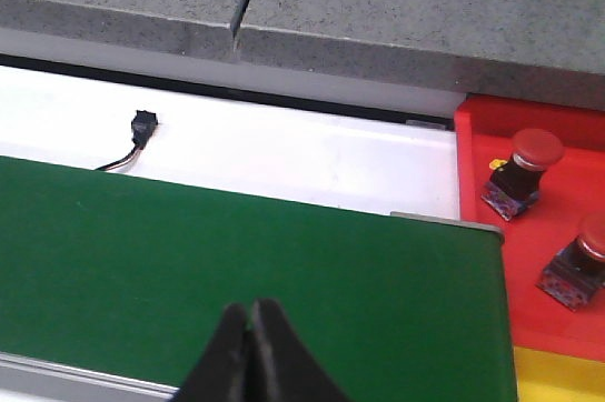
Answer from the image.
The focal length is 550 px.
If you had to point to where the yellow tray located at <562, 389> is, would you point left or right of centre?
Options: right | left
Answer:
right
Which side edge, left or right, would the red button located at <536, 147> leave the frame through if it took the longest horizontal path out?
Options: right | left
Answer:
left
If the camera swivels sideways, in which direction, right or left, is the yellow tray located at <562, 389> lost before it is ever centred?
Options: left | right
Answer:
left
